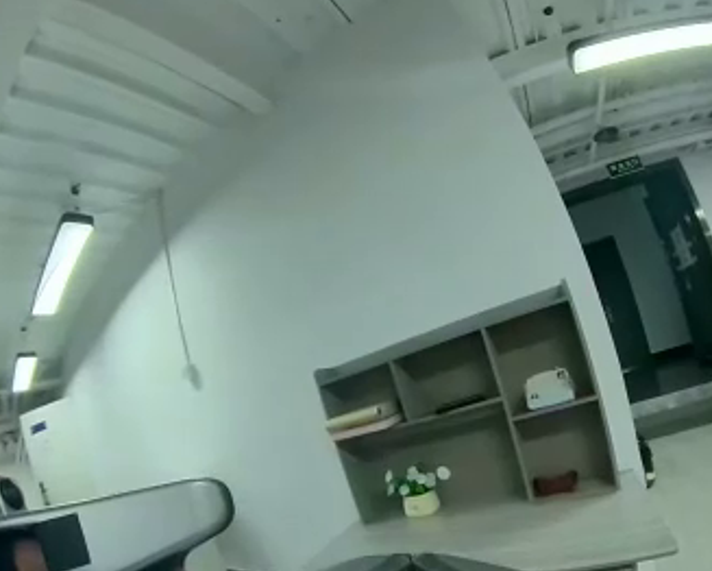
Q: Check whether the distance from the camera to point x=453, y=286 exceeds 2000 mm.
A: No
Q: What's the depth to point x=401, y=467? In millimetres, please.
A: The depth is 1043 mm.
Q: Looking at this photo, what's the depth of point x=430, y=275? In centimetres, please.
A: About 109.7 cm.
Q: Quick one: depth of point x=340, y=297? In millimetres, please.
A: Roughly 1279 mm from the viewpoint.
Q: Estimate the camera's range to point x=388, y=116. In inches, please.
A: About 51.4 in from the camera.
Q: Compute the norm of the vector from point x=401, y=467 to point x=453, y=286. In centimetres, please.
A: Close to 67.3 cm.
